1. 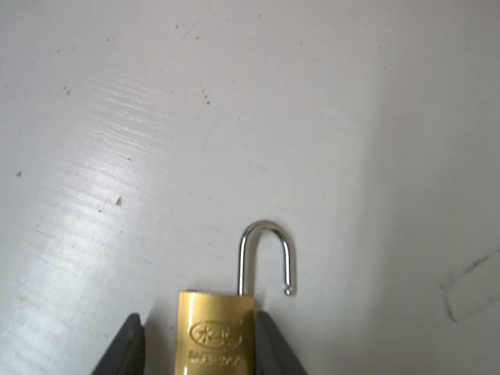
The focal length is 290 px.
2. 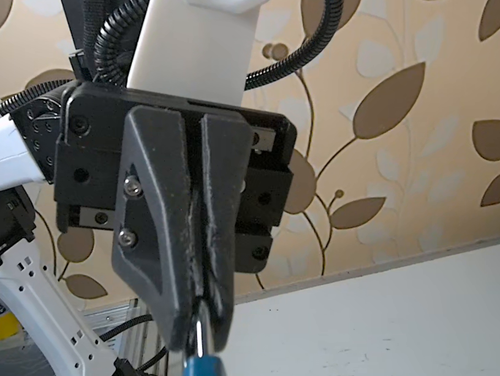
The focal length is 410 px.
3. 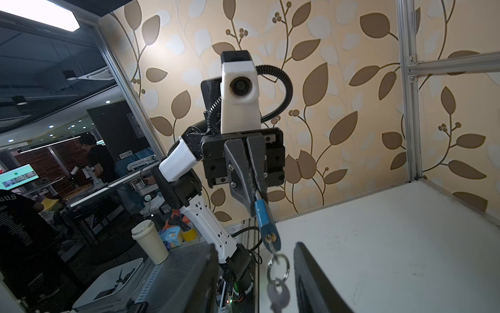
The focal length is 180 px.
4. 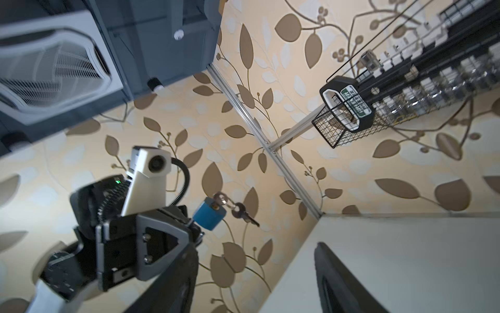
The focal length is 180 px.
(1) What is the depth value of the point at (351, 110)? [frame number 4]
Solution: Around 38.9 centimeters.
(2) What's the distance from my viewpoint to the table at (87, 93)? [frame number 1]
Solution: About 11.6 centimeters.
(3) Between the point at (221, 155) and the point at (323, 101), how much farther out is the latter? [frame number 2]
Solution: My estimate is 59.4 centimeters.
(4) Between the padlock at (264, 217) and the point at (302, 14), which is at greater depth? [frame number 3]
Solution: I'd go with the point at (302, 14).
